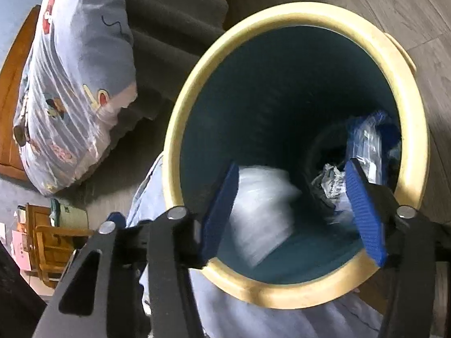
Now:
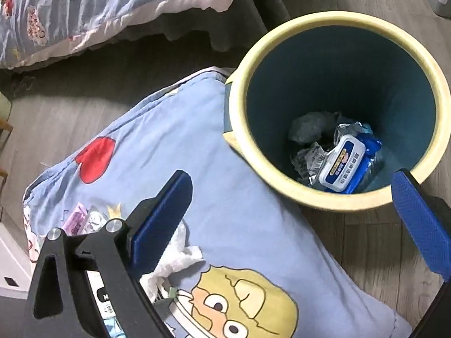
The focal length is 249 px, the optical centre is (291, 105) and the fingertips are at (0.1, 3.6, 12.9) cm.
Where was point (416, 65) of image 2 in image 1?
[341, 36]
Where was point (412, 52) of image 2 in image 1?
[332, 26]
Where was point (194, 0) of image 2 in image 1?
[103, 110]
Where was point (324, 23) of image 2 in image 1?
[224, 53]
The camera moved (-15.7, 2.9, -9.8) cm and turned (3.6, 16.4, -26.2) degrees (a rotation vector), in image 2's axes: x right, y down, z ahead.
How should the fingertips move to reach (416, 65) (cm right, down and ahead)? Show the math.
Same point in image 1: (341, 36)
Lens distortion: too large to triangulate
Depth ≈ 29.4 cm
Right of the camera ≈ 16.4 cm
Down from the camera ≈ -5.3 cm
Offset = (right, down, depth) − fingertips = (16.4, -5.3, 29.4) − (0.1, 3.6, 12.9) = (16.3, -8.9, 16.5) cm
Is that point where the fingertips would close? no
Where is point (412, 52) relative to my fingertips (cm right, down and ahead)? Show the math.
Same point in image 1: (332, 26)
Lens distortion: too large to triangulate
Depth ≈ 29.5 cm
Right of the camera ≈ 15.9 cm
Down from the camera ≈ -7.0 cm
Offset = (right, down, depth) − fingertips = (15.9, -7.0, 29.5) − (0.1, 3.6, 12.9) = (15.8, -10.6, 16.6) cm
Is that point where the fingertips would close? no
